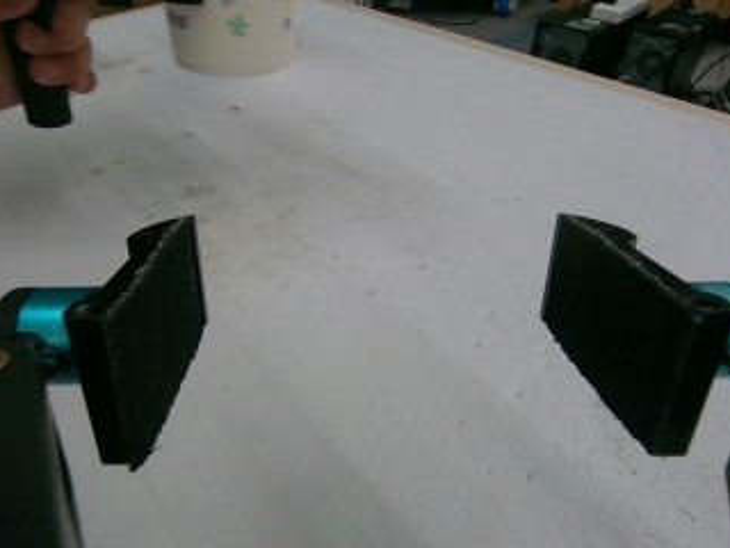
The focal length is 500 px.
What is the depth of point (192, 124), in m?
0.369
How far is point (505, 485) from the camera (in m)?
0.170
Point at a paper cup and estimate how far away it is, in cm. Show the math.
Position in the image: (233, 39)
Endpoints: (172, 37), (293, 37)
Apparent span = 293 − 172 = 121 px
True span ≈ 10.6 cm
Depth = focal length × true span / apparent span = 500 × 10.6 / 121 = 43.8 cm
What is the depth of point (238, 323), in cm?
22.6
